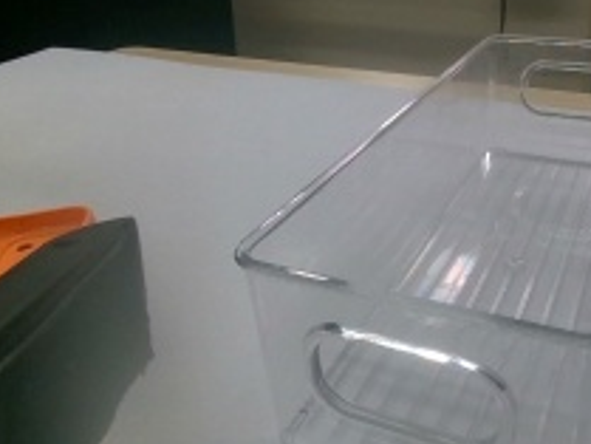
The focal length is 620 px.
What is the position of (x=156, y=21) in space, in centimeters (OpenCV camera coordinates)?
(-32.7, -48.5, 152.0)

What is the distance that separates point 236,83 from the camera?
0.544 meters

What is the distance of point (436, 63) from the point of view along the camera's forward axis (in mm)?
1593

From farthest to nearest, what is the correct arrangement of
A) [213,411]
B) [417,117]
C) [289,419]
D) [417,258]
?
[417,258] → [417,117] → [213,411] → [289,419]

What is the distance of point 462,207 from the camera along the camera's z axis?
315 mm

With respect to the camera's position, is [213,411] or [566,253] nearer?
[213,411]

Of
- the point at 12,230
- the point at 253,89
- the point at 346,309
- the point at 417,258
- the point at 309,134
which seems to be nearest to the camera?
the point at 346,309

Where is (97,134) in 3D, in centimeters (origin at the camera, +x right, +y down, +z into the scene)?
(-14.2, -6.5, 47.1)

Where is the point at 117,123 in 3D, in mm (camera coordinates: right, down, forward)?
(-133, -76, 488)

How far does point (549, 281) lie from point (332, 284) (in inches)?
5.72

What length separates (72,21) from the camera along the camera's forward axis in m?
1.346

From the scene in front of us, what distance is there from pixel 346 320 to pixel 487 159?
23.9cm

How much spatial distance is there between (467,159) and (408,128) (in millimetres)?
103

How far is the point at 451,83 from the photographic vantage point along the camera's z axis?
28.9 cm

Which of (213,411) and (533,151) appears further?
(533,151)

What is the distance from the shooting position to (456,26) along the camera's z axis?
151.6 centimetres

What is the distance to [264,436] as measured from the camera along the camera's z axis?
207 mm

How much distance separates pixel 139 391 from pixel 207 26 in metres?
1.379

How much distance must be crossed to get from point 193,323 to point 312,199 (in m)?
0.097

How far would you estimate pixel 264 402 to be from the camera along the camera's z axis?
8.65 inches

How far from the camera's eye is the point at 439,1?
150.8cm

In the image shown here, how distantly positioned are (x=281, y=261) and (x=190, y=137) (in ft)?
0.922

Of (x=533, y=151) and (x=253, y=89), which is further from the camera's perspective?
(x=253, y=89)
